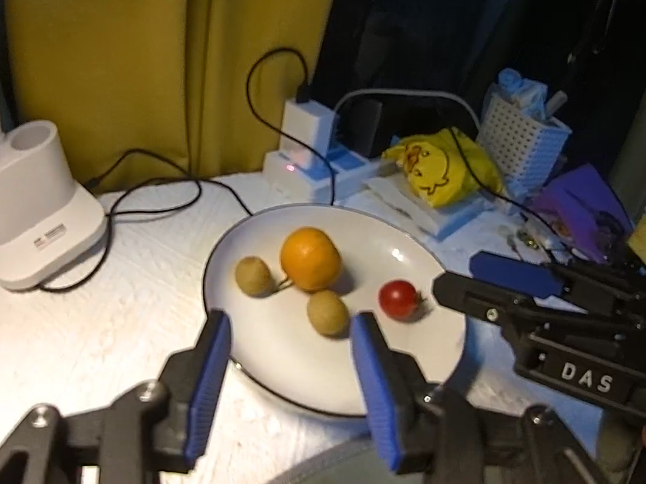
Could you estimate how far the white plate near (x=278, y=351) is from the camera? The camera is 21.9 centimeters from the white plate near (x=278, y=351).
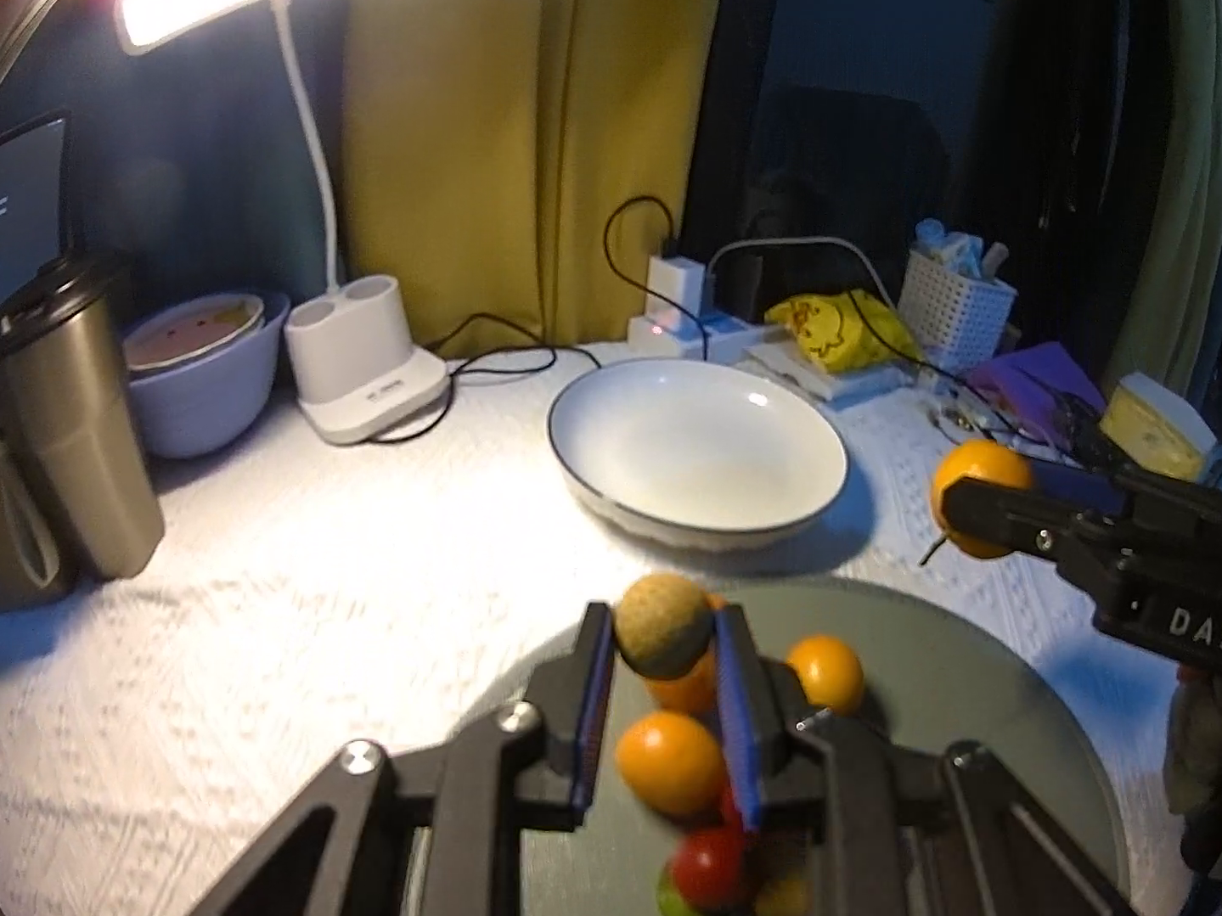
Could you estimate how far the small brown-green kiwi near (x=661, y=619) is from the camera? The camera is 11.0 centimeters from the small brown-green kiwi near (x=661, y=619).
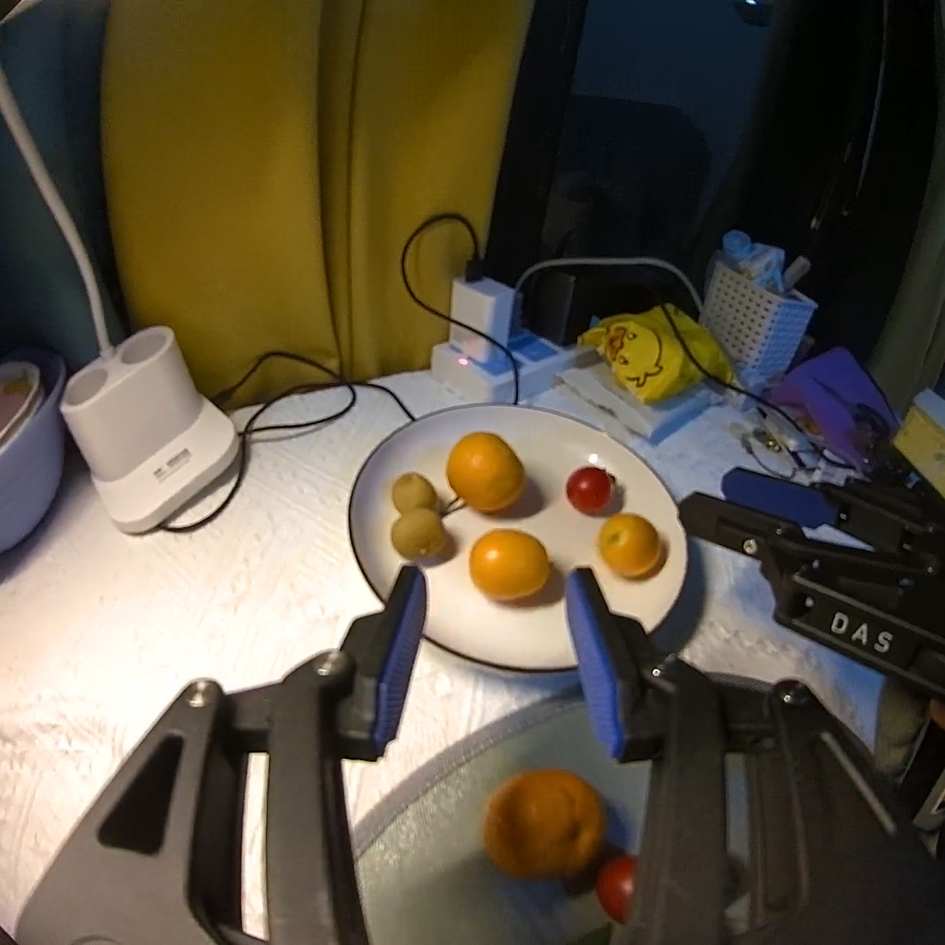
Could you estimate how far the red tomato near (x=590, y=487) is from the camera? The camera is 24.5 centimeters from the red tomato near (x=590, y=487).
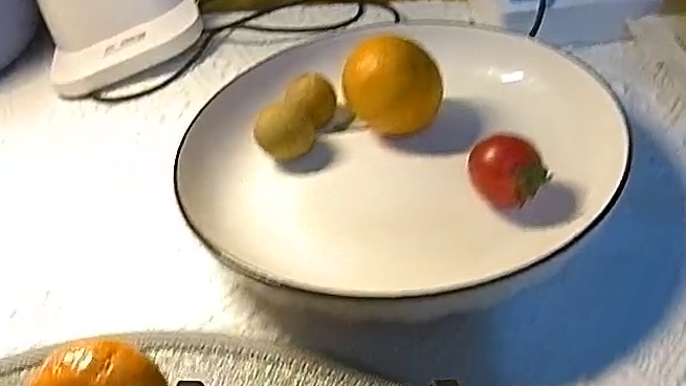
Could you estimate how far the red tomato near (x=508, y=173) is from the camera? The camera is 21.9 centimeters from the red tomato near (x=508, y=173).
